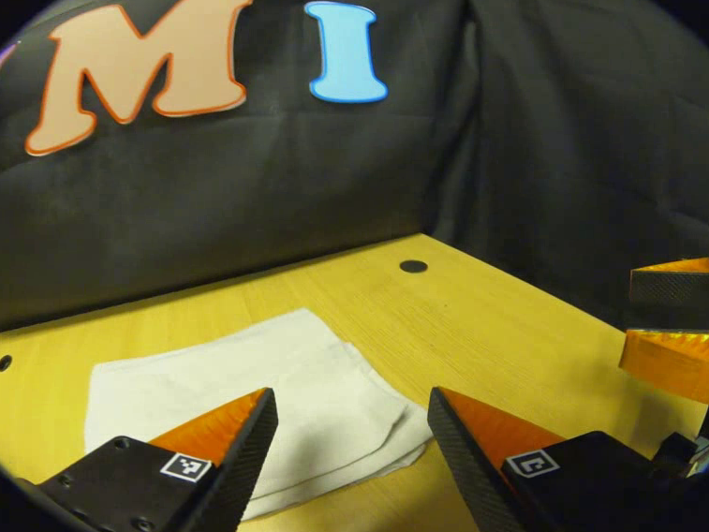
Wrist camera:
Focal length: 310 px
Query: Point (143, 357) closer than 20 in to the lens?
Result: yep
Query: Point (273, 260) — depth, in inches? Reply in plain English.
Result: Point (273, 260) sits 21.6 in from the camera.
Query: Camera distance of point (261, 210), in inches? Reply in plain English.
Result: Point (261, 210) has a depth from the camera of 18.9 in.
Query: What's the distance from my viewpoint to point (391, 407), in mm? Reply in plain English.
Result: Point (391, 407) sits 250 mm from the camera.
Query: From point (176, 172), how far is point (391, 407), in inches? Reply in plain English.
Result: In the real scene, point (176, 172) and point (391, 407) are separated by 17.6 in, point to point.
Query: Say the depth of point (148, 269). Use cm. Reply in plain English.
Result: In camera coordinates, point (148, 269) has a depth of 42.1 cm.
